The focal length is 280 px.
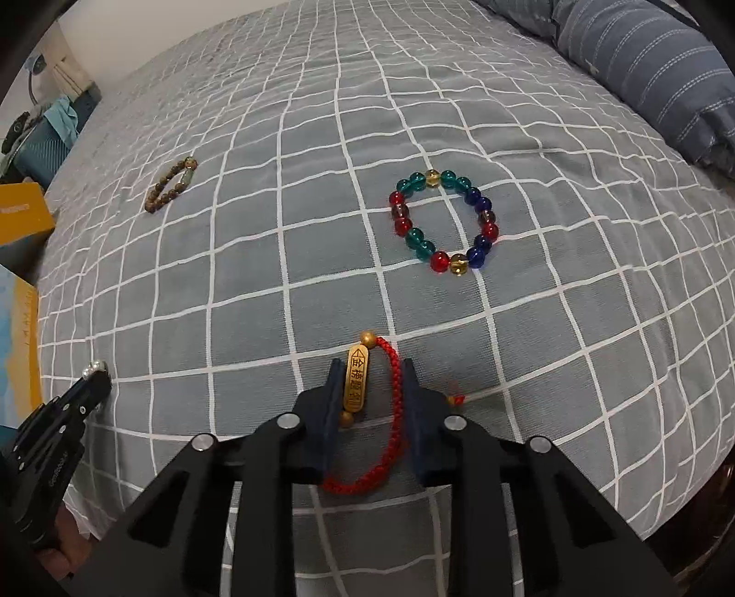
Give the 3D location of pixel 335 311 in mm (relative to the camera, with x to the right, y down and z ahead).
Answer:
(-19, 6, 136)

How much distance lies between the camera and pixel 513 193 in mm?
151

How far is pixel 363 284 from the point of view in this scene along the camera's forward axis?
141mm

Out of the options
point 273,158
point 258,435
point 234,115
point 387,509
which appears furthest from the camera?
point 234,115

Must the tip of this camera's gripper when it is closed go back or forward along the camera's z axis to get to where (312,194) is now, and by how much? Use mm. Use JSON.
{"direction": "forward", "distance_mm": 35}

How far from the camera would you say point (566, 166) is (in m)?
0.162

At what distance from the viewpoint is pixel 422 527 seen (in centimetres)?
9.0

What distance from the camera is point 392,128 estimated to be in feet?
0.607

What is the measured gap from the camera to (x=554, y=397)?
109mm

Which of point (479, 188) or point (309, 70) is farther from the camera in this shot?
point (309, 70)

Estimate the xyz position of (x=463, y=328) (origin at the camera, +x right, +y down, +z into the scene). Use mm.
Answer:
(41, 14, 129)

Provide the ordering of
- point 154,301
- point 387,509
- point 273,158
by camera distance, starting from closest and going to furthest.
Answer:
1. point 387,509
2. point 154,301
3. point 273,158

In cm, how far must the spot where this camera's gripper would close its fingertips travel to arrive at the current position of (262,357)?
5.7

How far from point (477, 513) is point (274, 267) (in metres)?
0.143

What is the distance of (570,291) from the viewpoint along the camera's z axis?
129 millimetres

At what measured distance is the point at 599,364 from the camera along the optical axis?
4.34 inches

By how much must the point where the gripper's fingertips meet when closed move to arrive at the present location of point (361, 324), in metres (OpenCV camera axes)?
(-0.008, -0.025, 0.004)

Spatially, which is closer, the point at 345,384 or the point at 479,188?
the point at 345,384

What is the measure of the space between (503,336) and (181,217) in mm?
223

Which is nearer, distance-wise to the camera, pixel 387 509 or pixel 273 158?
pixel 387 509

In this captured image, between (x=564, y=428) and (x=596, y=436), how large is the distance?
0.070 feet

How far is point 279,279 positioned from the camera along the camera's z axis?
0.145 metres

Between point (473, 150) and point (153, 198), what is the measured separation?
0.880 feet

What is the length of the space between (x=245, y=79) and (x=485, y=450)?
49.4cm

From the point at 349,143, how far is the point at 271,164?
59 mm

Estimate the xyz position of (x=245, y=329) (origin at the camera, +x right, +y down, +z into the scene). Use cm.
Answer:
(-6.8, 1.6, 13.6)

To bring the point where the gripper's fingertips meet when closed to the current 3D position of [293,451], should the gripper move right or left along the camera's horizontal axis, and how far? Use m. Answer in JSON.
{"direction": "left", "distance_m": 0.023}
